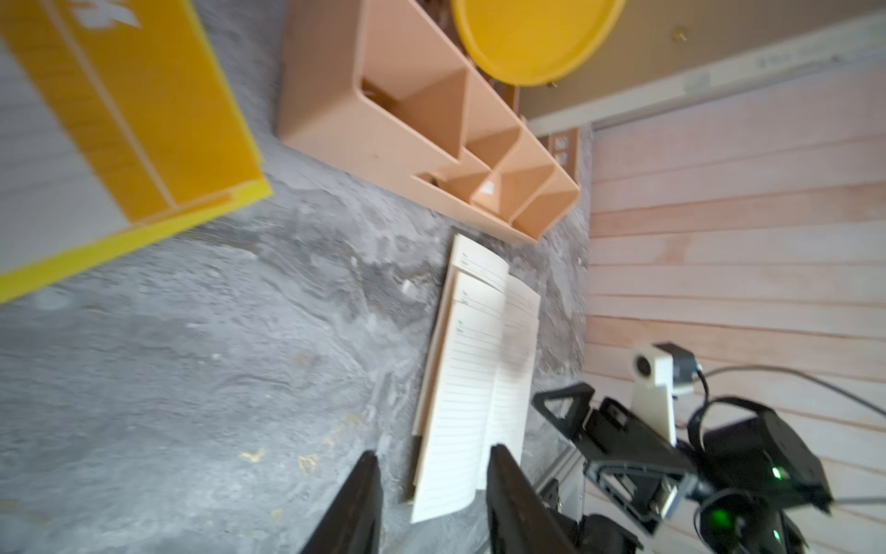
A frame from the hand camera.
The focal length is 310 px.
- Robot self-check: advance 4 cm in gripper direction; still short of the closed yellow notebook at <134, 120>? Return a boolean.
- True
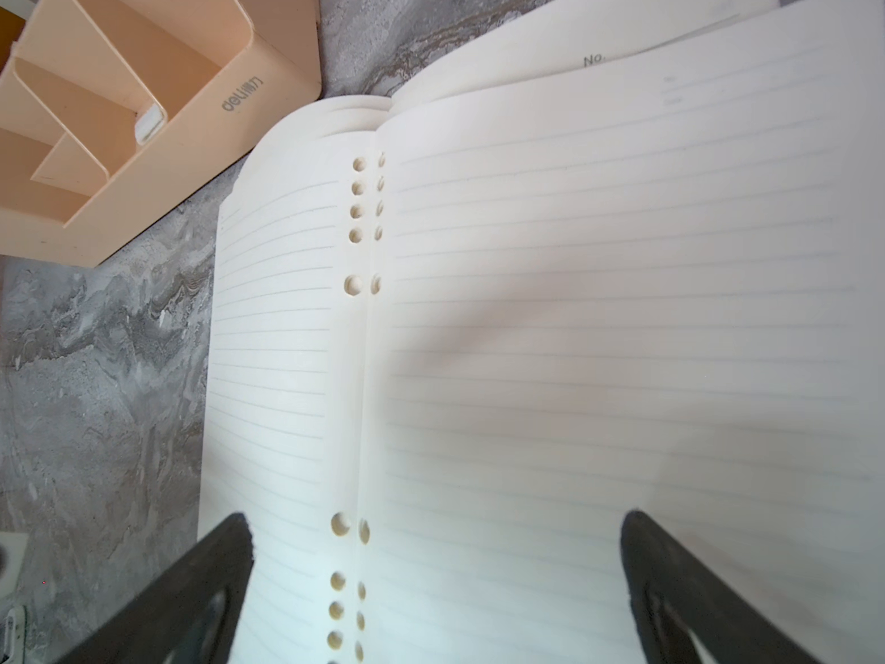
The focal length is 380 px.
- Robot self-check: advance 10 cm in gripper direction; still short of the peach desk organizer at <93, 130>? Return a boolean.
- True
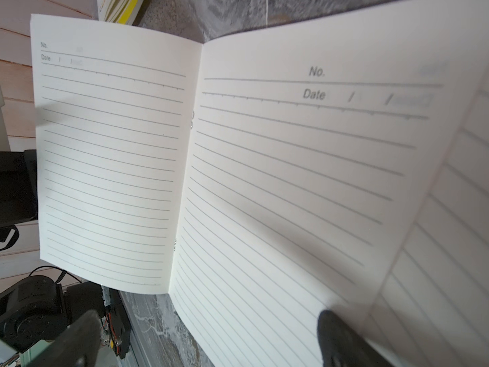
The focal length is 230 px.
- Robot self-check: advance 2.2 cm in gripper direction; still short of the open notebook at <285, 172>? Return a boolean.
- True
